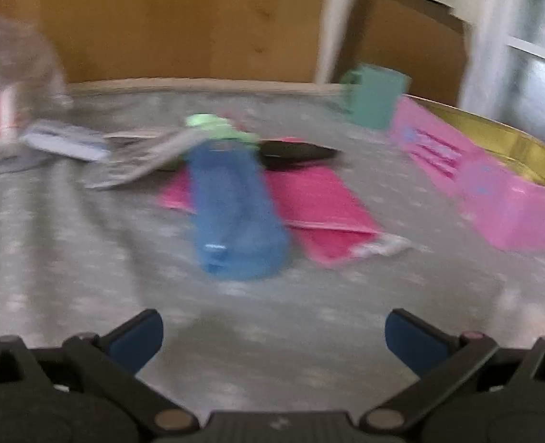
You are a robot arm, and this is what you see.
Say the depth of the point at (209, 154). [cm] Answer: 26.0 centimeters
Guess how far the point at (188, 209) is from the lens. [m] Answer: 0.253 meters
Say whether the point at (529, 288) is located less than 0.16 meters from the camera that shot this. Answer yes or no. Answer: No
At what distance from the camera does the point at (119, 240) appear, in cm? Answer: 21.4 centimeters
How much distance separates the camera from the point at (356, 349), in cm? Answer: 17.1 centimeters
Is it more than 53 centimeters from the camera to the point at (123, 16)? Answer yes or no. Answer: No
